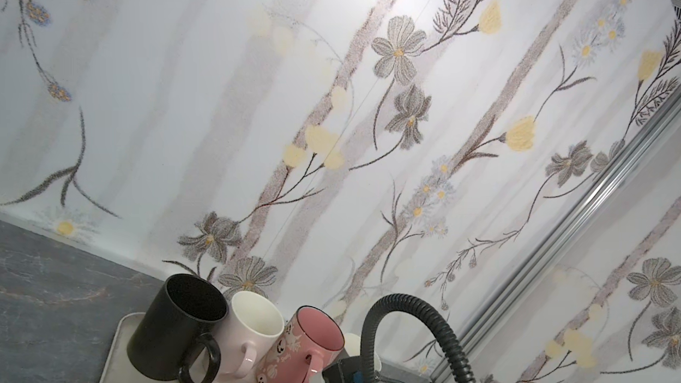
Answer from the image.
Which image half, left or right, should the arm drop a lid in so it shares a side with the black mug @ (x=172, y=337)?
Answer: Left
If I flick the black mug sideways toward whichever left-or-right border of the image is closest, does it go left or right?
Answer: Left
